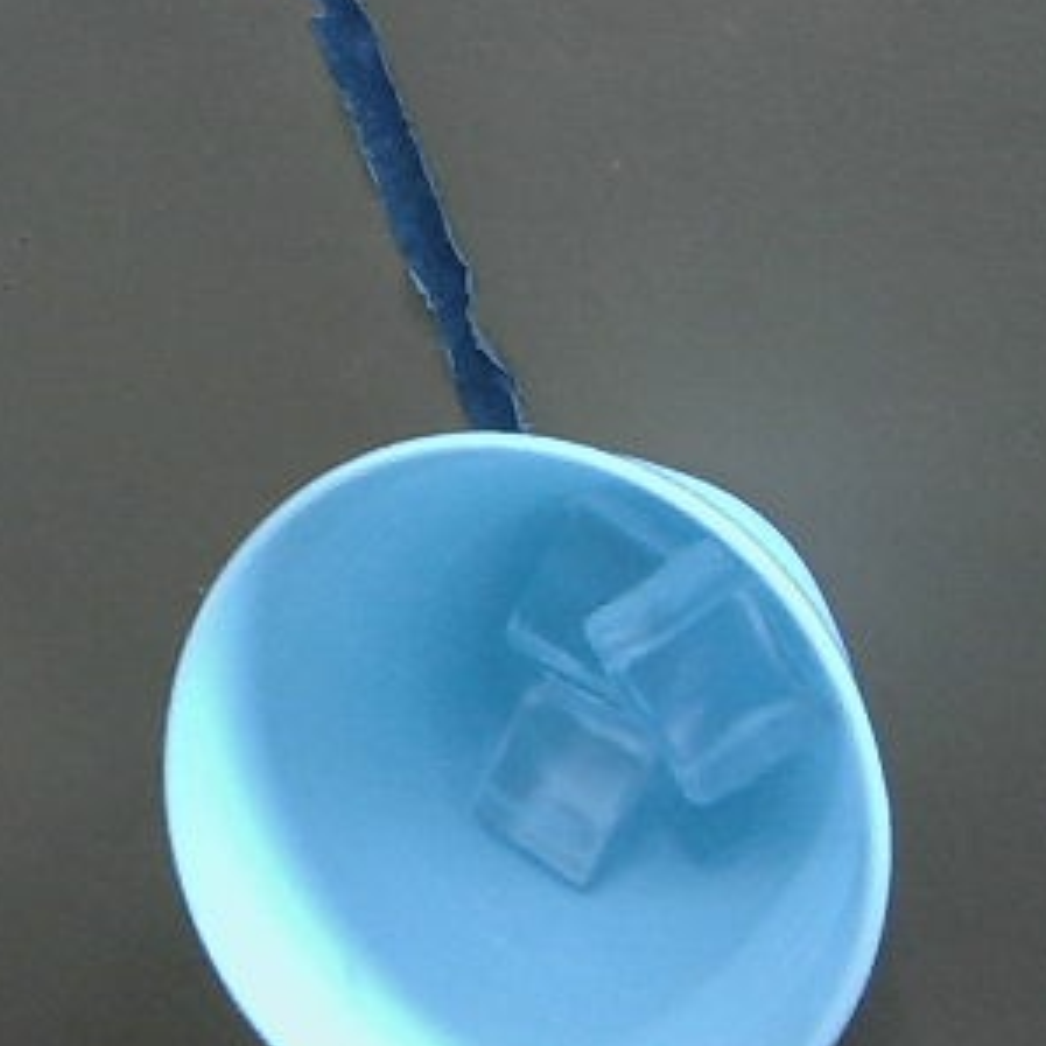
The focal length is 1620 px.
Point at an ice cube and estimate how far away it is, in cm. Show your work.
Pixel: (571, 767)
Edges: (527, 853), (601, 706)
Size in pixels = sqrt((601 - 527)**2 + (853 - 706)**2) = 165 px
Actual size ~ 2.4 cm
Distance = focal length * actual size / size in pixels = 1620 * 2.4 / 165 = 23.6 cm
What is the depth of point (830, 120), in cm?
23.5
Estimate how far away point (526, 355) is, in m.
0.251
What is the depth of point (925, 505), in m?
0.229
